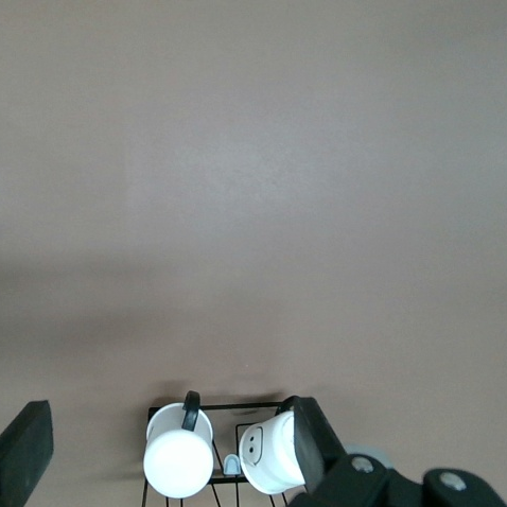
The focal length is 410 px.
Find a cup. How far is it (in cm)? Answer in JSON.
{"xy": [178, 455], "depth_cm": 50.2}
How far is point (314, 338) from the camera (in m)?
0.651
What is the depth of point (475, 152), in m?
0.622
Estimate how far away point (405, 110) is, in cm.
60.9
